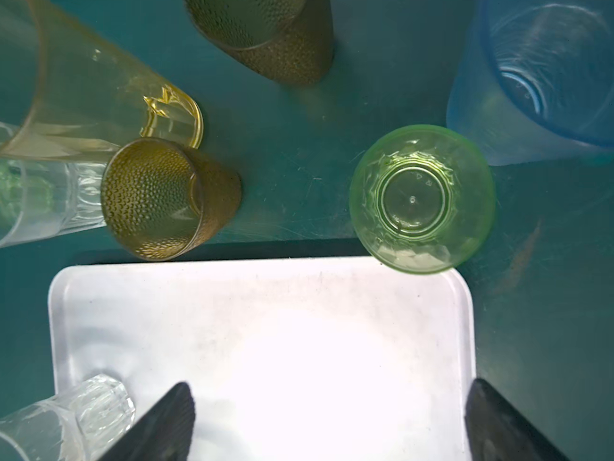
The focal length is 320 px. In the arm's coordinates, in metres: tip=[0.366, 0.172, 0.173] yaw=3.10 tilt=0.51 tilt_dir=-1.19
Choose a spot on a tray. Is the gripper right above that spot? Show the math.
Tray: at (320, 353)
Going straight down, the gripper lands at: (368, 293)
Offset right in the picture ≈ -0.039 m
Offset up in the picture ≈ -0.049 m
Picture right, in the arm's axes = (cos(yaw), sin(yaw)) = (cos(3.10), sin(3.10)) = (-0.999, 0.042)
Picture up, in the arm's axes = (-sin(yaw), cos(yaw)) = (-0.042, -0.999)
Move = offset right × picture right + offset up × picture up = -0.039 × (-0.999, 0.042) + (-0.049) × (-0.042, -0.999) = (0.041, 0.047) m
Target = tip + move = (0.366, 0.172) + (0.041, 0.047) = (0.407, 0.219) m
Length of the move = √(0.041² + 0.047²) = 0.062 m
Lined up (within 0.02 m)? 0.062 ≥ 0.02, so no
